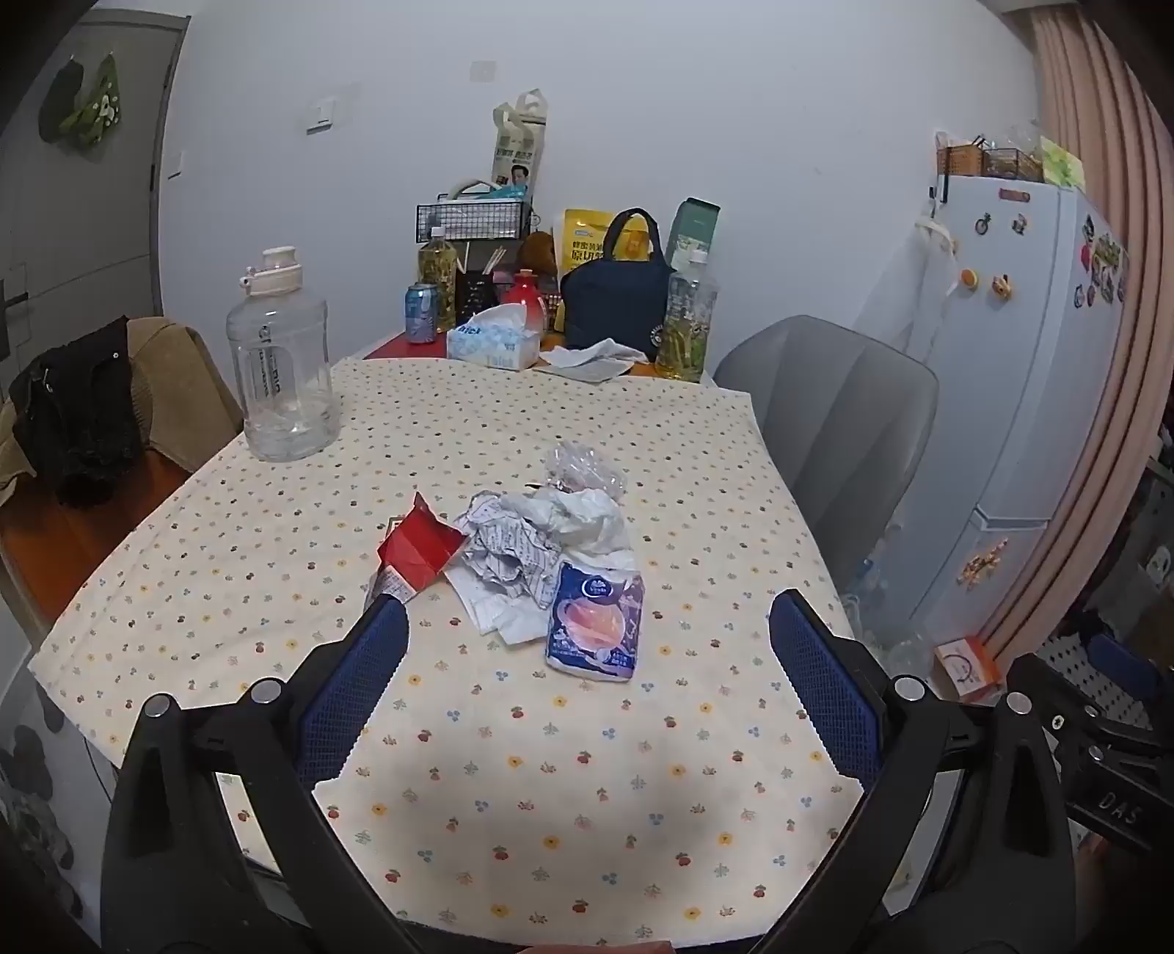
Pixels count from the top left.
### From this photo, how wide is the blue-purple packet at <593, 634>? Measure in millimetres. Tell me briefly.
54 mm or so.

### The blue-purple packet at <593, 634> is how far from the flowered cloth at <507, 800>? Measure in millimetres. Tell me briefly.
112 mm

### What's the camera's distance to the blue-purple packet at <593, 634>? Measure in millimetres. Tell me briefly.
258 mm from the camera.

